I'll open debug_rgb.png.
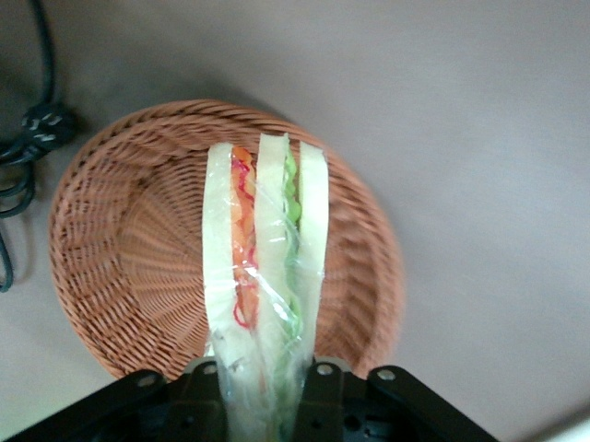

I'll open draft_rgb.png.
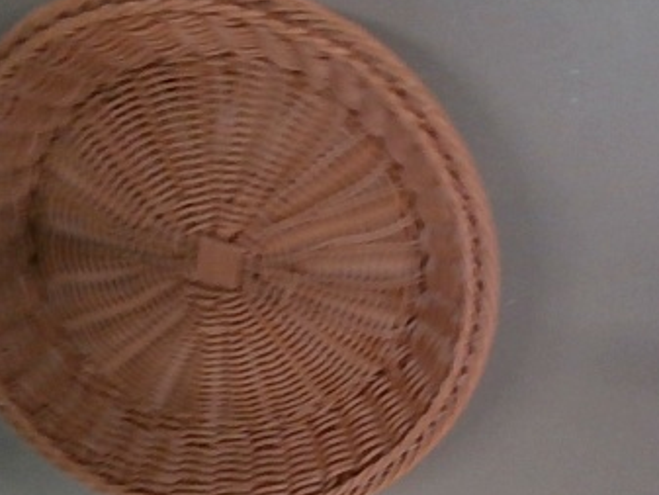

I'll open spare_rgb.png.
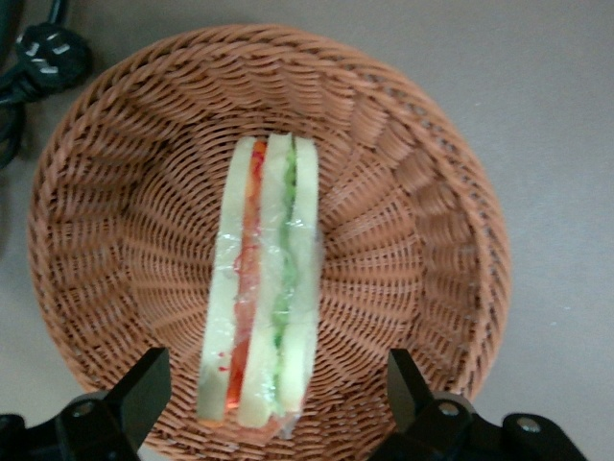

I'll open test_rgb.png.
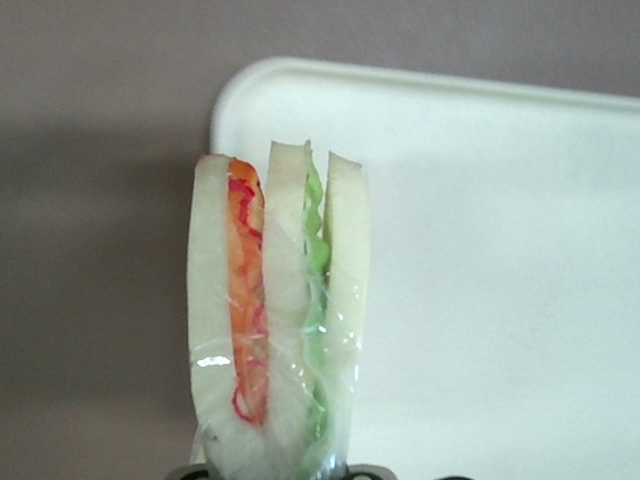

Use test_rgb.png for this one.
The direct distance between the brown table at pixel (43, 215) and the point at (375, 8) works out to 7 in.
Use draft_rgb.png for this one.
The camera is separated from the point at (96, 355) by 18 in.
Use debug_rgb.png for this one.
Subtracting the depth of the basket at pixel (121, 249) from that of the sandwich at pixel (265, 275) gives -9 in.
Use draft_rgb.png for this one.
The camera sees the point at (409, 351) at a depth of 16 in.
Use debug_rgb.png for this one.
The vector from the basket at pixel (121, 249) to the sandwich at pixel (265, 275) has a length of 11 in.
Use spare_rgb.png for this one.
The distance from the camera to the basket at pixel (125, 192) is 10 in.
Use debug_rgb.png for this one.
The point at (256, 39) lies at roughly 11 in from the camera.
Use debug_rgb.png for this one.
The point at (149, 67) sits 11 in from the camera.
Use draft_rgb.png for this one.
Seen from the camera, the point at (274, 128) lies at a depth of 15 in.
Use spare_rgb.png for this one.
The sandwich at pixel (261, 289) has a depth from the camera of 7 in.
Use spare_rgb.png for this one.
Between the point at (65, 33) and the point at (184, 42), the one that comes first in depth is the point at (184, 42).
